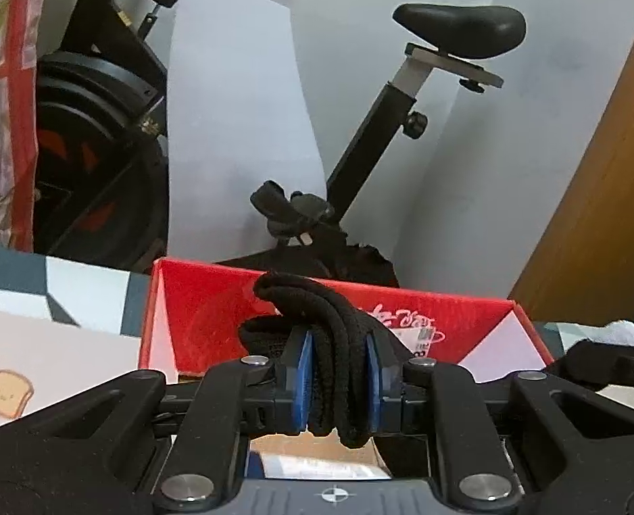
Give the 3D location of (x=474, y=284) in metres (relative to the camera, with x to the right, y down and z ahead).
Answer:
(0.335, 0.060, 1.047)

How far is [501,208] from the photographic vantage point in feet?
3.213

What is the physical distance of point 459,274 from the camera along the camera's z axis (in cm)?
112.2

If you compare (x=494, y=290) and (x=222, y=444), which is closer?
(x=222, y=444)

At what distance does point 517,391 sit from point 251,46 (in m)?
0.968

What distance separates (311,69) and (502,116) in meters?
0.458

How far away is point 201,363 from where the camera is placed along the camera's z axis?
0.402 meters

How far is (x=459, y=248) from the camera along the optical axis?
114.0 cm

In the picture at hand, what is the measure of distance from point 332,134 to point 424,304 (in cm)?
89.3

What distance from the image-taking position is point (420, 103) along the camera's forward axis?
1240 millimetres

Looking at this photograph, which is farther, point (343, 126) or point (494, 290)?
point (343, 126)

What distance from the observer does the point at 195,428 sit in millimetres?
77

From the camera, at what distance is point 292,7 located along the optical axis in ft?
3.469

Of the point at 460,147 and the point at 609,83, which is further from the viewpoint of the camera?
the point at 460,147

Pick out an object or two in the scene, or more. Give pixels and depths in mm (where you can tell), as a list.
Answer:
- geometric cloth [7,270]: 459 mm
- exercise bike [130,87]: 832 mm
- open red cardboard box [210,311]: 375 mm
- bunched black knit sock [326,338]

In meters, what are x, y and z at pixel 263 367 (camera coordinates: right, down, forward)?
(-0.011, 0.023, 0.106)

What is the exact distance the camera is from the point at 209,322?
0.381 meters

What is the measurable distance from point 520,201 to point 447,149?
1.267 ft
